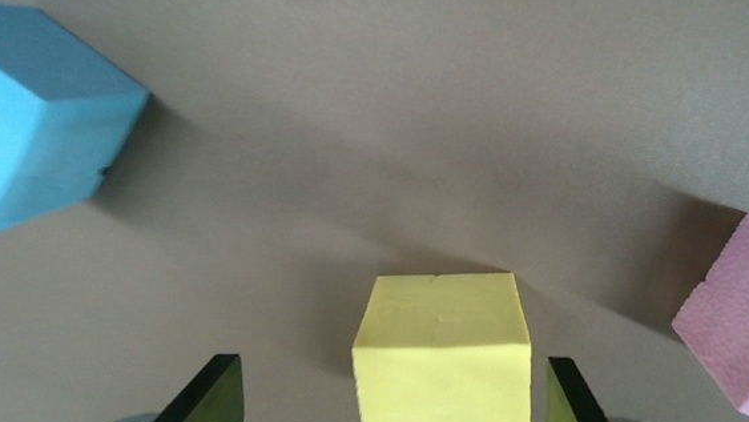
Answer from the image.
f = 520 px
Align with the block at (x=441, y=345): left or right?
right
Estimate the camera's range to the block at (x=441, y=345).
about 17.8 cm
